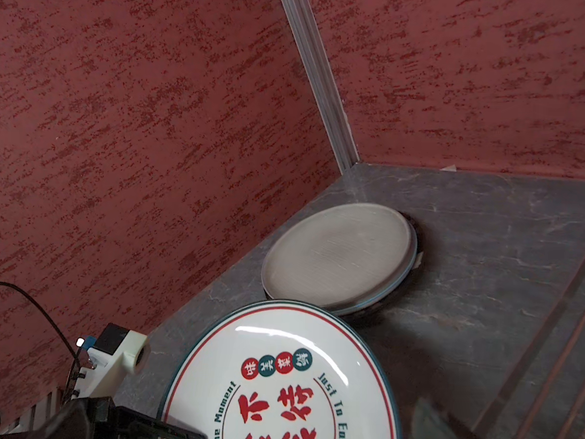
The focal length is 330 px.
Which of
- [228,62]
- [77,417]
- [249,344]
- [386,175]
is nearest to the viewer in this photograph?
[77,417]

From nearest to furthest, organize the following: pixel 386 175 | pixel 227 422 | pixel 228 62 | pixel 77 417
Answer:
pixel 77 417, pixel 227 422, pixel 228 62, pixel 386 175

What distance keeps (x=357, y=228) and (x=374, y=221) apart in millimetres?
26

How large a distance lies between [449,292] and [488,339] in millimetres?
66

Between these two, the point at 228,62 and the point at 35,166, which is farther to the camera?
the point at 228,62

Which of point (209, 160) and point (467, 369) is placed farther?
point (209, 160)

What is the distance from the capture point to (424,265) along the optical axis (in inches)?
17.45

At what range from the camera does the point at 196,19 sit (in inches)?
22.16

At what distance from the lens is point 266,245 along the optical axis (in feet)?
2.082

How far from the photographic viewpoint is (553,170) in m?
0.514

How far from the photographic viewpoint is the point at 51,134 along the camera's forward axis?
1.520ft

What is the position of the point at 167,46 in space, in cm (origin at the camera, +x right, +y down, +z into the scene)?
(-21.2, -27.2, 54.2)

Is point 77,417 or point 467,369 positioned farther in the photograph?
point 467,369

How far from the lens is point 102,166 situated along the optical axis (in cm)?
51.1

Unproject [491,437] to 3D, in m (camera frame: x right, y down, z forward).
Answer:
(0.149, 0.157, 0.274)

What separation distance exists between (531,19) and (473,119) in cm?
13.9

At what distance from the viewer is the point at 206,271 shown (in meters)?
0.655

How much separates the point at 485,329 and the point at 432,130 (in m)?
0.360

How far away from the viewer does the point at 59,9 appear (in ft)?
1.466

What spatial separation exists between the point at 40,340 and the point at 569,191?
0.787m

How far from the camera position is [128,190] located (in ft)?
1.778

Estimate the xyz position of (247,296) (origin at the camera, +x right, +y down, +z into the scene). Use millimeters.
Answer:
(-75, 116, 529)

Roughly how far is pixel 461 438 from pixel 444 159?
0.607m
